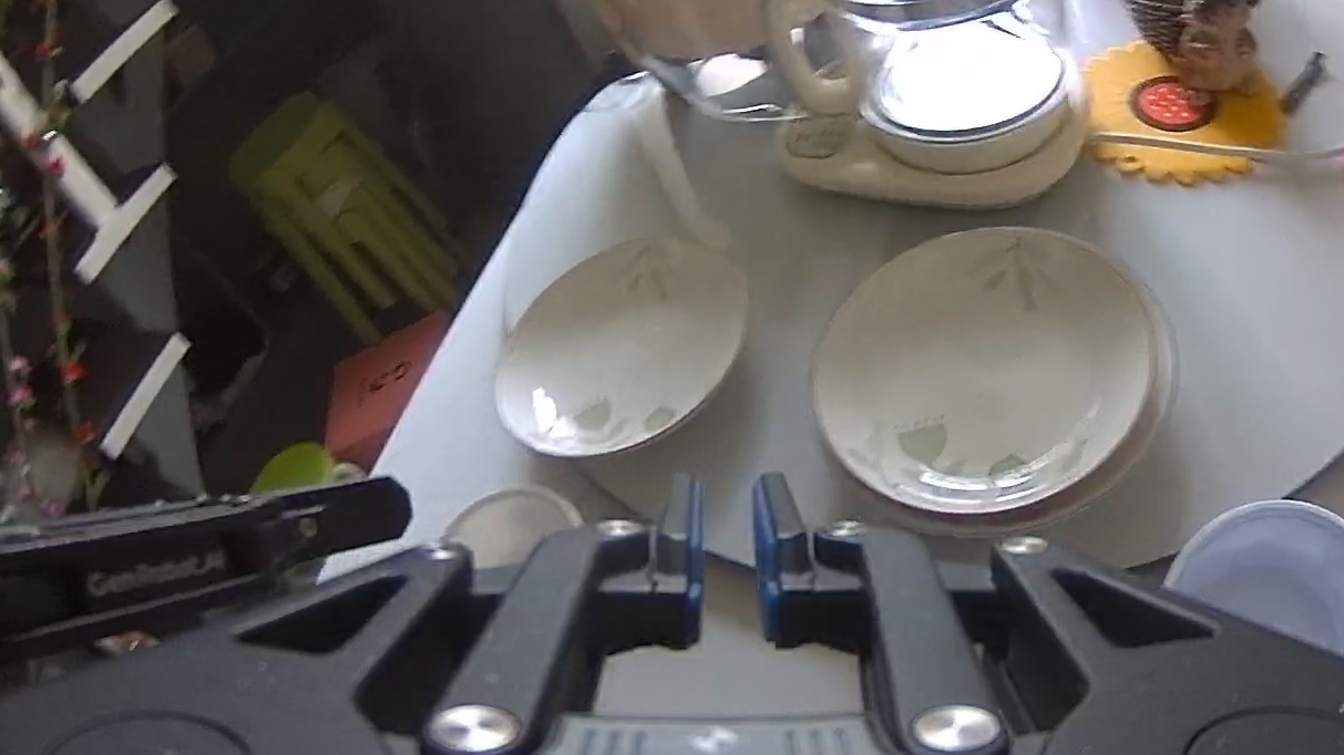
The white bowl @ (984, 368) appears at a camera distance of four hundred thirty-two millimetres.
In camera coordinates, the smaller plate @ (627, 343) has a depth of five hundred eighty-five millimetres.
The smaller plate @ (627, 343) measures one hundred eighty-three millimetres across.
